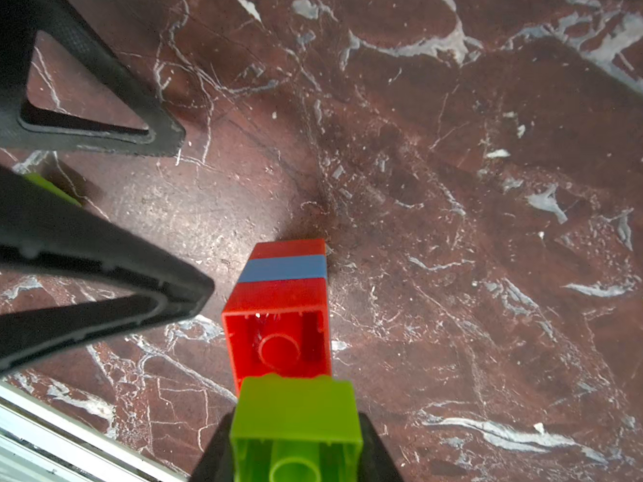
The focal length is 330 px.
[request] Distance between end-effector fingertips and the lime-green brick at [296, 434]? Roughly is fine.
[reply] about 2 centimetres
